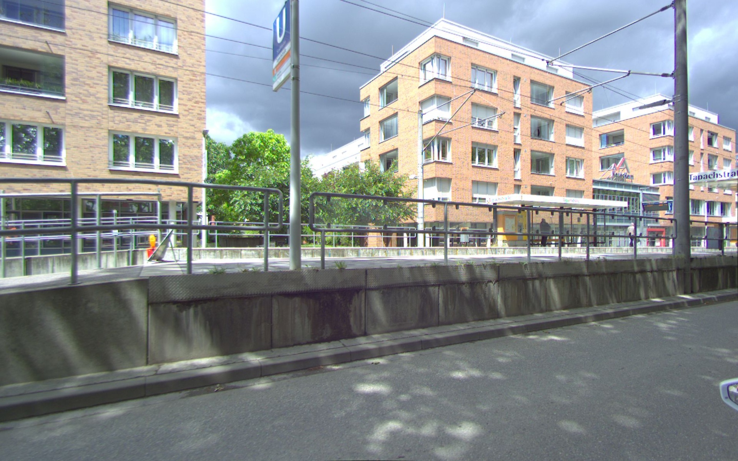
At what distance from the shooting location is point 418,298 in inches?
207

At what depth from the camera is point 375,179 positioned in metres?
23.1

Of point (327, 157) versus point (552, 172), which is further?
point (327, 157)

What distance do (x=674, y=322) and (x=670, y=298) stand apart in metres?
2.12

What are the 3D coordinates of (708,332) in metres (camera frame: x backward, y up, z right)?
(-5.86, -1.47, 5.21)

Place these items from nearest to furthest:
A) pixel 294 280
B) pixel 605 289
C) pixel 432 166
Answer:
pixel 294 280, pixel 605 289, pixel 432 166

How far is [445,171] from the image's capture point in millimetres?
26489

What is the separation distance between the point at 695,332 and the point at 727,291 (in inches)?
216

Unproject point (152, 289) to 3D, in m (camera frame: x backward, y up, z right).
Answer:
(-3.64, -0.52, -2.12)

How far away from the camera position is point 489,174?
28.7m

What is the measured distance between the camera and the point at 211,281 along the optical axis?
3.88 meters

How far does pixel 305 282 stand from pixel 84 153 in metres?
17.1

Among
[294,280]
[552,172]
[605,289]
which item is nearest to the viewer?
[294,280]

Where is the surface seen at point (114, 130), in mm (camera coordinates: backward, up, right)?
(-17157, 4484, -11679)

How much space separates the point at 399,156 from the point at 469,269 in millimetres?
24617

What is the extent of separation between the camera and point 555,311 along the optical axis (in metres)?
6.52

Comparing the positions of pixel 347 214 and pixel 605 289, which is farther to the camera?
pixel 347 214

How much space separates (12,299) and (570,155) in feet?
125

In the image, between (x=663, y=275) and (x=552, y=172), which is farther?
(x=552, y=172)

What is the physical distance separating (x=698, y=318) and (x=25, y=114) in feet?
74.3

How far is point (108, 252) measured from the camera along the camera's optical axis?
10887 mm

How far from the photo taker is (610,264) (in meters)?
7.65

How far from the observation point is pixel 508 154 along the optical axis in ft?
97.5
